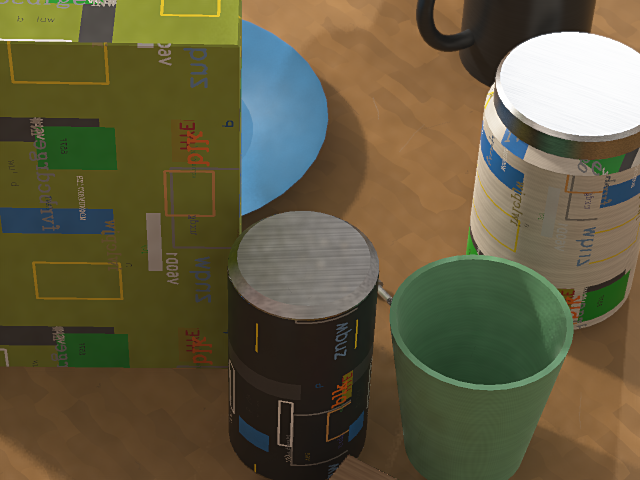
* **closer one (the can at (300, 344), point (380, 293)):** the can at (300, 344)
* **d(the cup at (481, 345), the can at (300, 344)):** 4.9 inches
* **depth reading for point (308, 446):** 32.4 inches
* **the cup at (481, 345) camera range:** 34.0 inches
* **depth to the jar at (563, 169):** 33.1 inches
